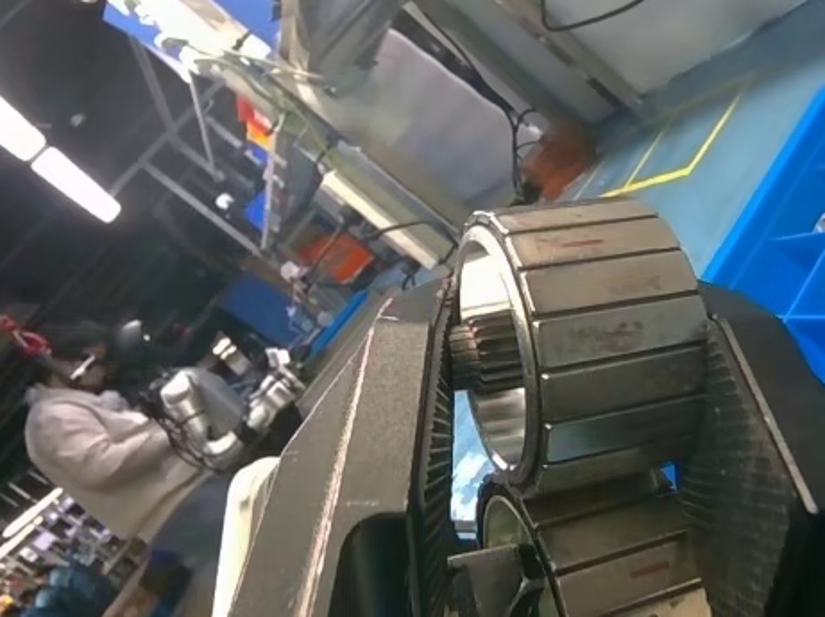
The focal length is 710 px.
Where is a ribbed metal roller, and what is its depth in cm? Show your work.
Location: (591, 281)
Edges: (568, 205), (603, 479)
Size in the image = √((603 - 568)² + (479 - 205)²) = 276 px
Actual size ≈ 3.3 cm
Depth = focal length · actual size / size in the image = 710 · 3.3 / 276 = 8.5 cm
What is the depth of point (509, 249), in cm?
8.6
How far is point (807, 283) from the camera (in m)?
0.345
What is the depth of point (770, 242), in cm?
40.3
